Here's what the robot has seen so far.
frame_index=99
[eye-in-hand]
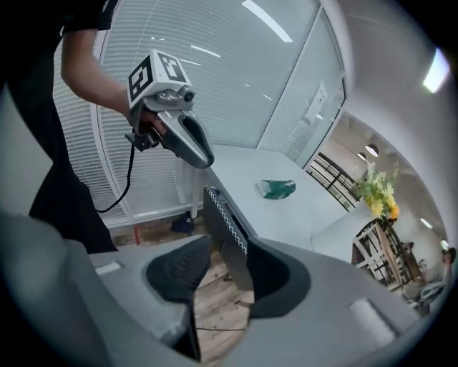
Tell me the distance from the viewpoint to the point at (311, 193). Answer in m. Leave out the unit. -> 0.627
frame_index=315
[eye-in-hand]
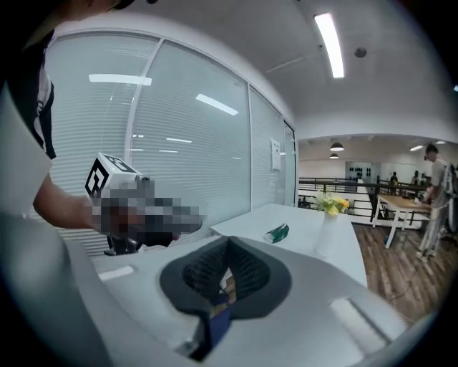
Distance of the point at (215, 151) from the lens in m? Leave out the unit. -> 0.885
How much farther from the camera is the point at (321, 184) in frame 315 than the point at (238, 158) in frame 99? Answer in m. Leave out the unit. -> 1.825
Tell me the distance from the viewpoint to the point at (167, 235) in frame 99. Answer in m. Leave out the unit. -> 0.828
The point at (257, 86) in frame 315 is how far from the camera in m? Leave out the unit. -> 1.274
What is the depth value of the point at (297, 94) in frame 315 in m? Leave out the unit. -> 2.301
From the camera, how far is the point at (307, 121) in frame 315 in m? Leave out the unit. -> 2.312
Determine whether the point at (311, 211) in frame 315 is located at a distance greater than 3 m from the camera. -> No.
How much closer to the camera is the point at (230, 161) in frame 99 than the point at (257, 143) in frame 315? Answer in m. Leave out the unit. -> 0.702
